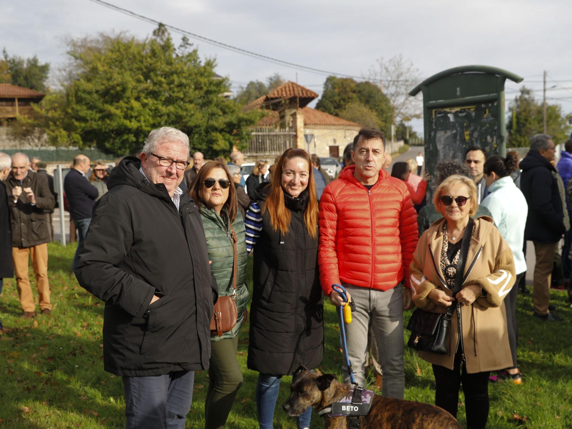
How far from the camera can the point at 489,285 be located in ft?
10.4

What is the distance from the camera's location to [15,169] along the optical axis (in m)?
6.75

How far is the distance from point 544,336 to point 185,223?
4.80 metres

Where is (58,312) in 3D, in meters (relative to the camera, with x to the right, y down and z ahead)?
(-3.38, 1.45, 7.32)

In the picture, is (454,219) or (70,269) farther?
(70,269)

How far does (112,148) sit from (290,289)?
31595mm

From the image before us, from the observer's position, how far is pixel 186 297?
2.60m

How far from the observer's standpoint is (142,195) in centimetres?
252

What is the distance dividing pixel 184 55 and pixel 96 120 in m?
7.07

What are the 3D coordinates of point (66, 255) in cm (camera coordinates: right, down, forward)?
(-502, 93, 1126)

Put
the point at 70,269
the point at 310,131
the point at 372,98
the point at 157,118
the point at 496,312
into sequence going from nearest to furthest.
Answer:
the point at 496,312
the point at 70,269
the point at 157,118
the point at 310,131
the point at 372,98

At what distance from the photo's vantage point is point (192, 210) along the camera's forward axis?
111 inches

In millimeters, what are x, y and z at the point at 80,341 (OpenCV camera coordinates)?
(-2568, 1598, 6177)

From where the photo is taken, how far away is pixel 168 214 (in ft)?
8.52

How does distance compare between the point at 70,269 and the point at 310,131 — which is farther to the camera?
the point at 310,131

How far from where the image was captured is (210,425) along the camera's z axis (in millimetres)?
3486

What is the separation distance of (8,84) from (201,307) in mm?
72050

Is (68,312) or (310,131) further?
(310,131)

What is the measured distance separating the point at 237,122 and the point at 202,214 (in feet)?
90.5

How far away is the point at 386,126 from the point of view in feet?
200

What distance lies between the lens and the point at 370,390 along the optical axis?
2916mm

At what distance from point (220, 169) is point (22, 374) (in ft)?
11.7

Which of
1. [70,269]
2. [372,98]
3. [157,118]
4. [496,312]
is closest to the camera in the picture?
[496,312]
